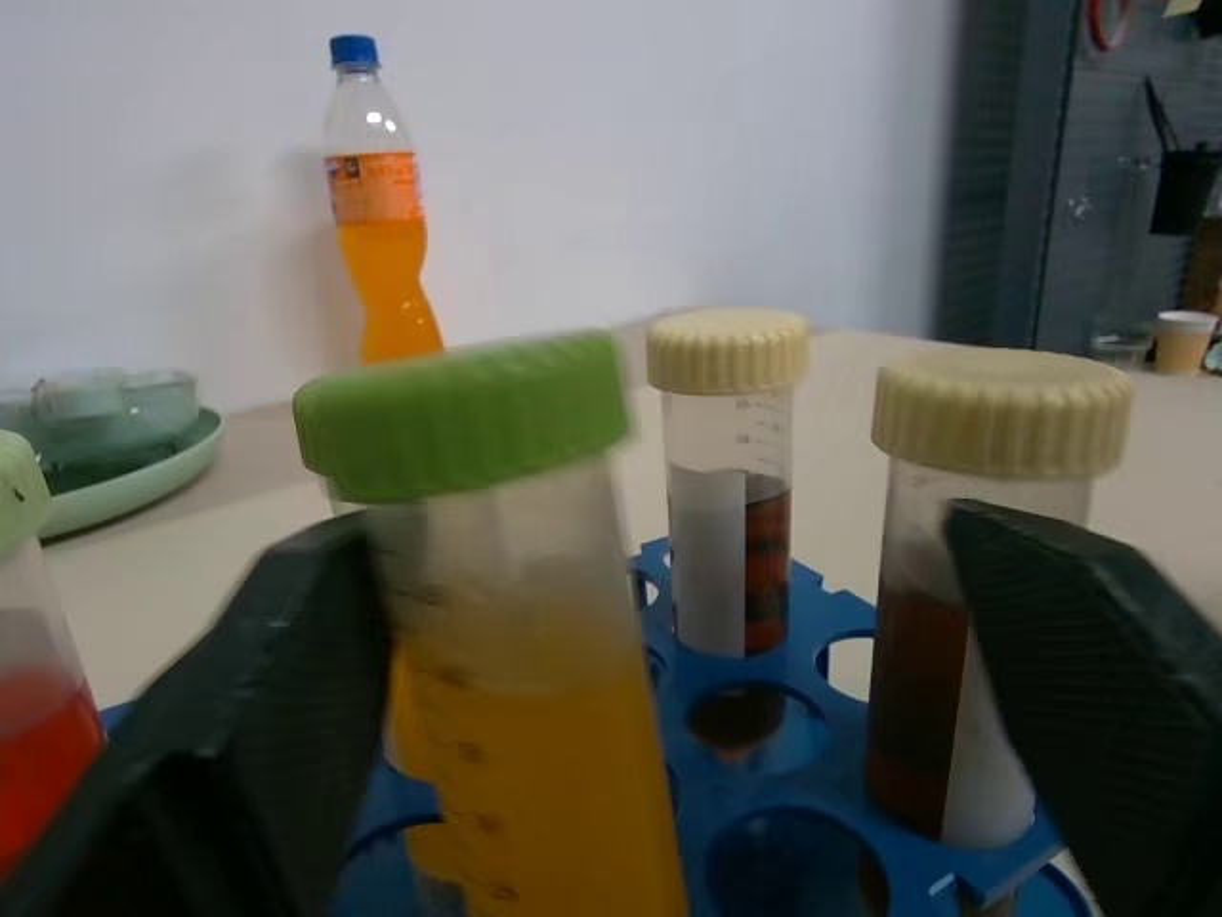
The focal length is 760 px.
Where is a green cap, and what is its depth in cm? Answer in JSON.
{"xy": [472, 419], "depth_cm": 7.2}
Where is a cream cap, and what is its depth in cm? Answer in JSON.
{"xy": [986, 411], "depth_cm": 9.8}
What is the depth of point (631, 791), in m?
0.087
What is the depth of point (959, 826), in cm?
11.6
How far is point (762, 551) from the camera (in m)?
0.167
